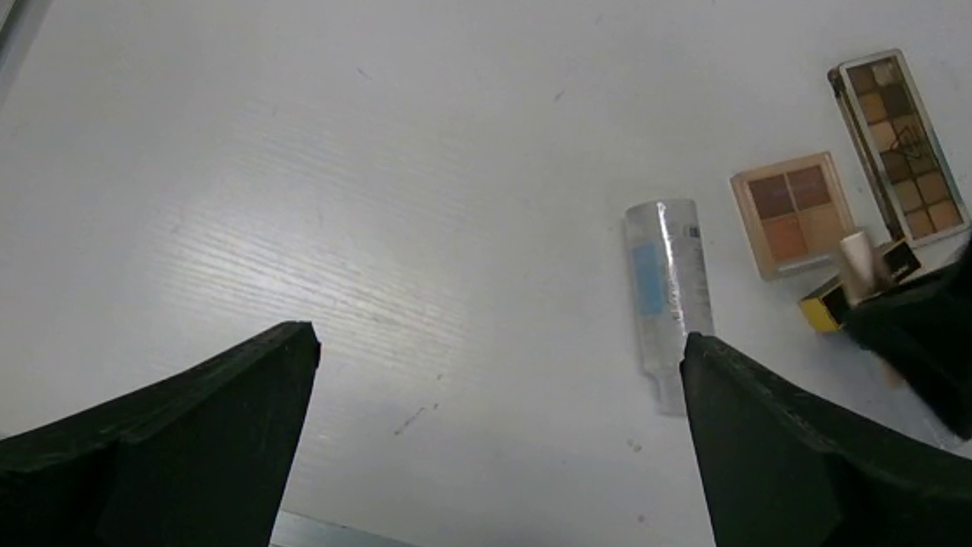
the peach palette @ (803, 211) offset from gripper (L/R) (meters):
right: 0.180
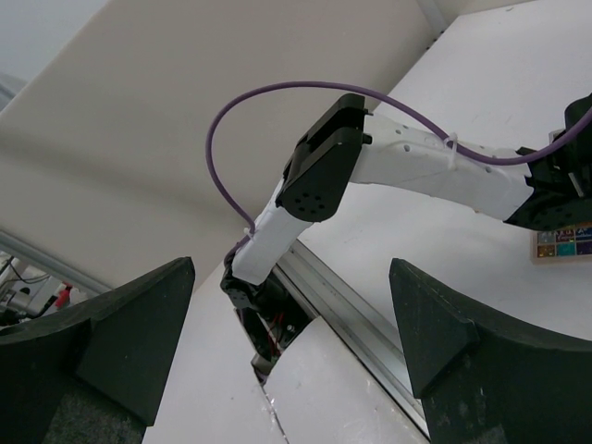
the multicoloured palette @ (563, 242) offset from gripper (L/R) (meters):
right: 0.305
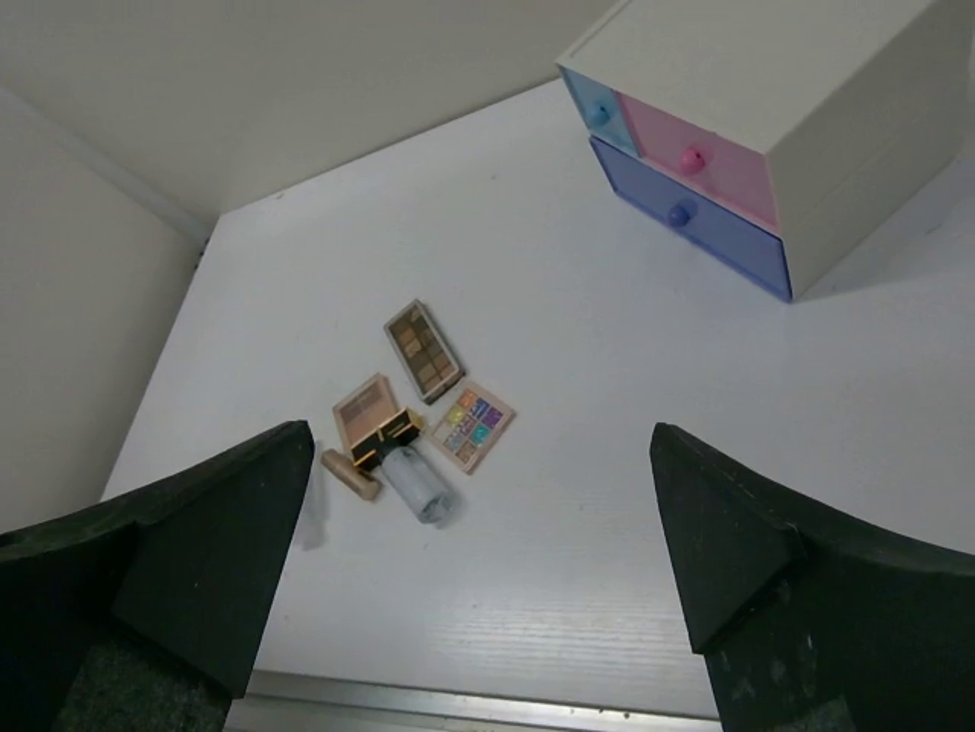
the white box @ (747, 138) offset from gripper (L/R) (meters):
right: 0.154
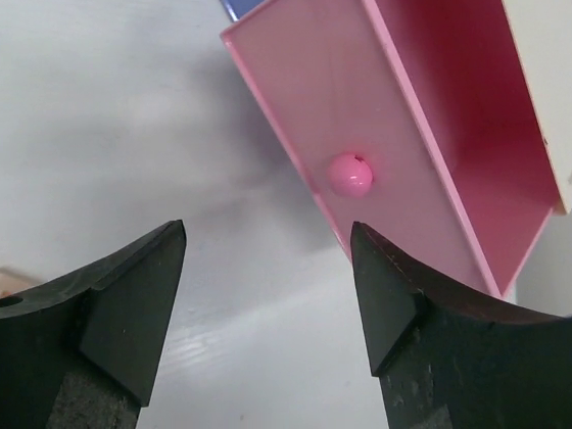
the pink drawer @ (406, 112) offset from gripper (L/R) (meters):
right: 0.047
